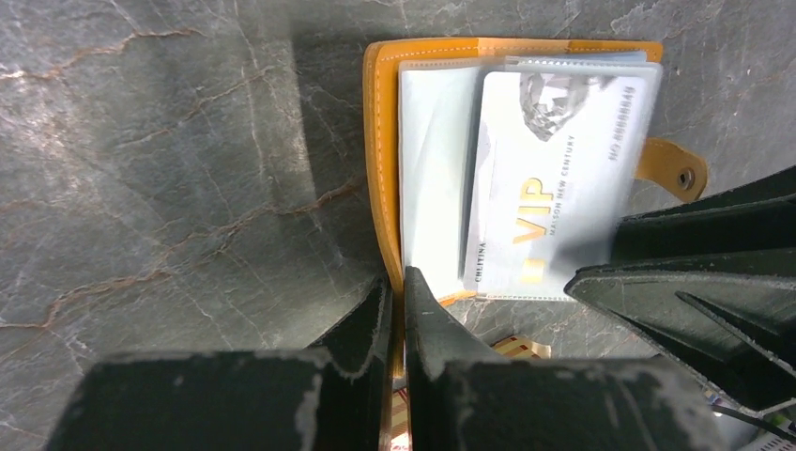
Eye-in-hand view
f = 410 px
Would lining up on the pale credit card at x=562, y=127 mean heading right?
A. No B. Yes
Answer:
B.
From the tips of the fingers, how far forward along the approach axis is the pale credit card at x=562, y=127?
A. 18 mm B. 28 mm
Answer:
B.
